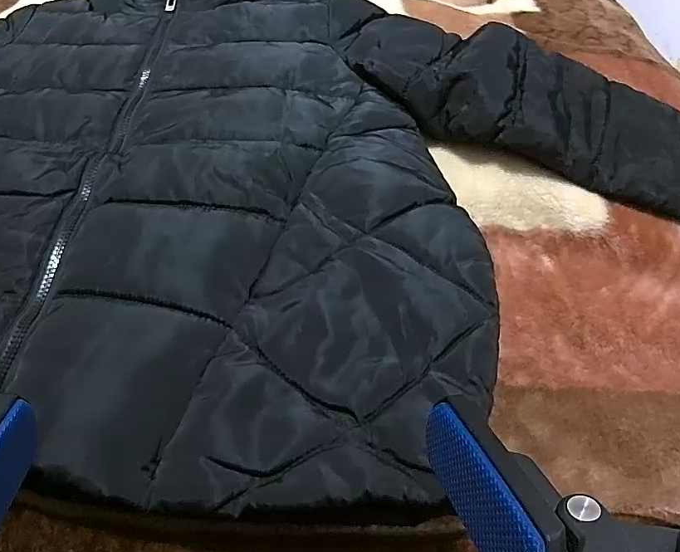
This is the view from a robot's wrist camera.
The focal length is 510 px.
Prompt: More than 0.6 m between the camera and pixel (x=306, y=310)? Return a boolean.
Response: False

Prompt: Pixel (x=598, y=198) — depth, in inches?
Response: About 15.5 in.

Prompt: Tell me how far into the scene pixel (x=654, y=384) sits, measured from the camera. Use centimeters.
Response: About 29.5 cm.

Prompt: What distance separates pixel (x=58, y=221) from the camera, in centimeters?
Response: About 28.8 cm.

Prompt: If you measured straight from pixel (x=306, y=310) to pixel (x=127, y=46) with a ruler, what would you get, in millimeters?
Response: About 353 mm.

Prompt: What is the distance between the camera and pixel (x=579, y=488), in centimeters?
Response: About 25.0 cm.

